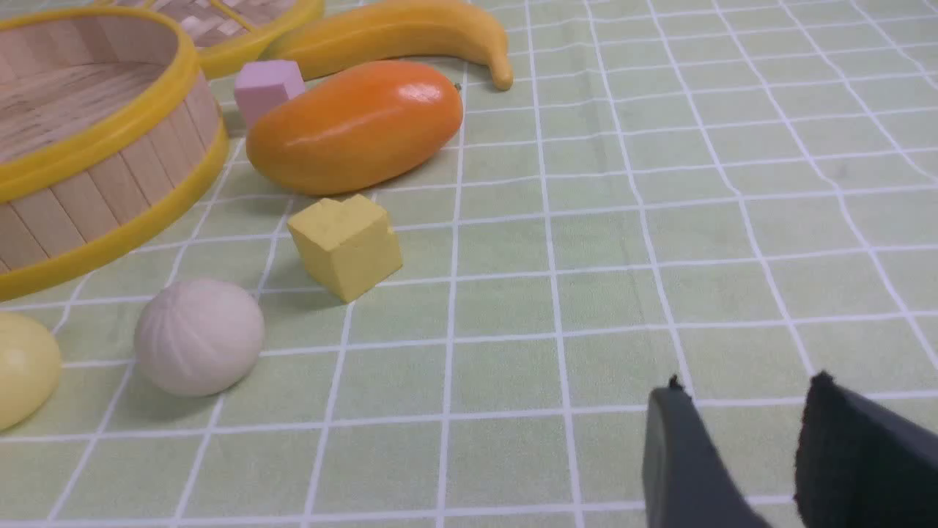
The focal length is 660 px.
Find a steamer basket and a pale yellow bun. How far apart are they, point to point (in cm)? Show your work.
Steamer basket: pixel (94, 183), depth ≈ 33.6 cm
Pale yellow bun: pixel (21, 370), depth ≈ 26.9 cm
Offset in the image plane ≈ 8.5 cm
Depth offset = 33.6 − 26.9 = 6.7 cm
Total distance = √(offset in the image plane² + depth offset²) = √(8.5² + 6.7²) = 10.8 cm
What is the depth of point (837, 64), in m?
0.432
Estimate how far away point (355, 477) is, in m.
0.250
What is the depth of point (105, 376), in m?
0.299
